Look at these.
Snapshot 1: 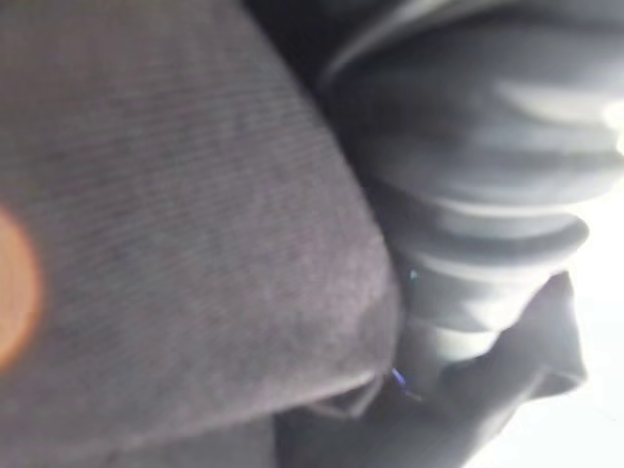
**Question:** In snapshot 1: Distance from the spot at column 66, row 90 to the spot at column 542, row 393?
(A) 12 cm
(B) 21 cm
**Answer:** A

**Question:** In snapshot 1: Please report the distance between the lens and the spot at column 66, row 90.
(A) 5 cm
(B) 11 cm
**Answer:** A

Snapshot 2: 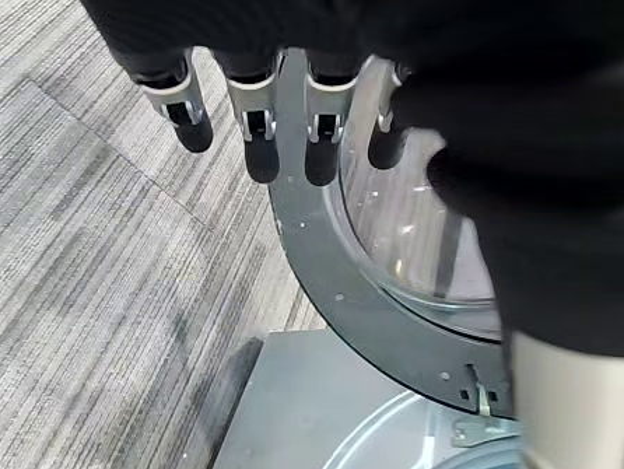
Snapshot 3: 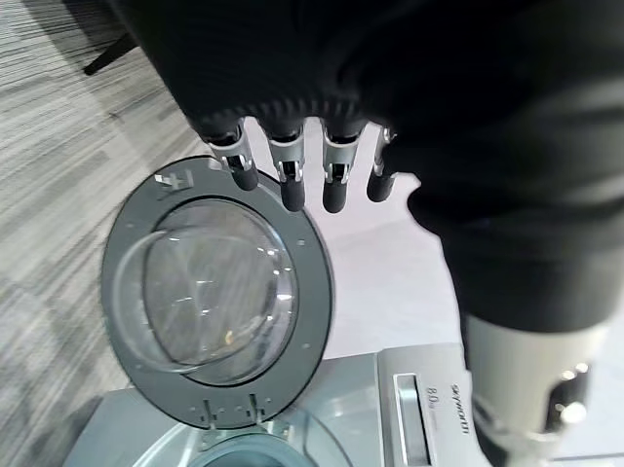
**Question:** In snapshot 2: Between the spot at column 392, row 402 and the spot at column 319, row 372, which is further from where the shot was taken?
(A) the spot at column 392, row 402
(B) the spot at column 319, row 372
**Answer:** B

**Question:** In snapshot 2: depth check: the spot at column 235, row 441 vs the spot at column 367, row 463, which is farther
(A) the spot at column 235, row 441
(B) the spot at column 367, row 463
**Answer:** A

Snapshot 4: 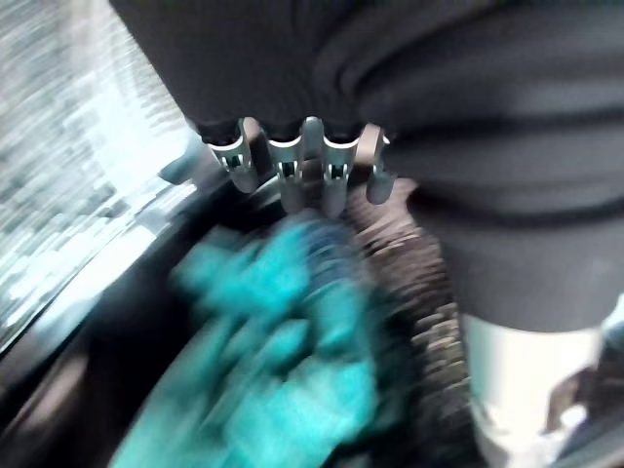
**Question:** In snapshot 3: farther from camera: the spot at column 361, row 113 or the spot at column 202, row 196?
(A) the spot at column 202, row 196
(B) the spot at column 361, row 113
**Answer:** A

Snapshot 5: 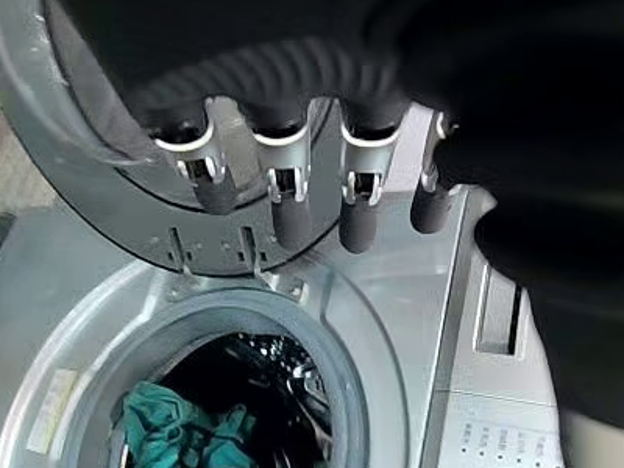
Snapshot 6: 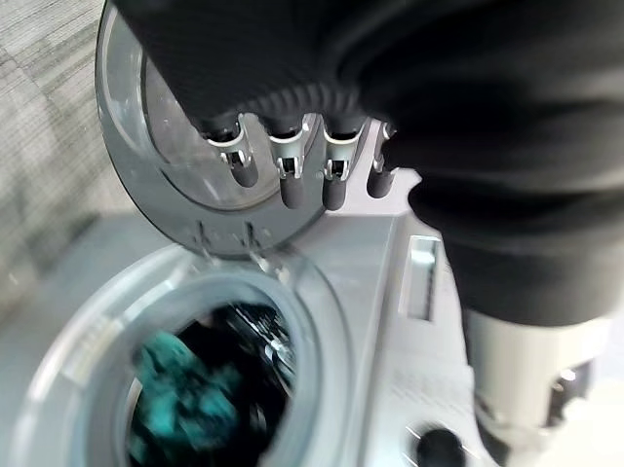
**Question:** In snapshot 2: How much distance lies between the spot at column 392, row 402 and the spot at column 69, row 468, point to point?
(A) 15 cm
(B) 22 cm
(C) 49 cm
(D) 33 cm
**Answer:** D

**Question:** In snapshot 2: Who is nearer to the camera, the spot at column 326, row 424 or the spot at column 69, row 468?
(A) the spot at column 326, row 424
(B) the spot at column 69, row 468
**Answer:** B

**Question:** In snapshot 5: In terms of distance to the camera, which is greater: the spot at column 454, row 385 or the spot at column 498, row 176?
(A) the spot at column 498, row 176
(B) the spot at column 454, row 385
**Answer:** B

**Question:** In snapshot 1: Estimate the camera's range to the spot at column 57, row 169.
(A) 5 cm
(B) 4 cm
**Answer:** A

